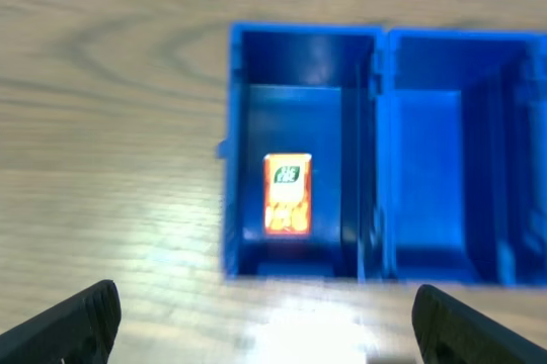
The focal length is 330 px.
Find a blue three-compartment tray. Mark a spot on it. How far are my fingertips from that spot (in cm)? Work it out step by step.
Where the fingertips would meet: at (260, 304), depth ≈ 9.6 cm
Blue three-compartment tray: at (436, 116), depth ≈ 27.9 cm
Forward = object depth - fingertip depth = 27.9 - 9.6 = 18.3 cm
Right of the fingertips ≈ 15.1 cm
Down from the fingertips ≈ -9.2 cm
Straight-line distance = sqrt(forward^2 + right^2 + down^2) = sqrt(18.3^2 + 15.1^2 + (-9.2)^2) = 25.4 cm
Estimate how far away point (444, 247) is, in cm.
26.6
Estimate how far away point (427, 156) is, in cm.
27.5
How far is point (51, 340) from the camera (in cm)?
7.3
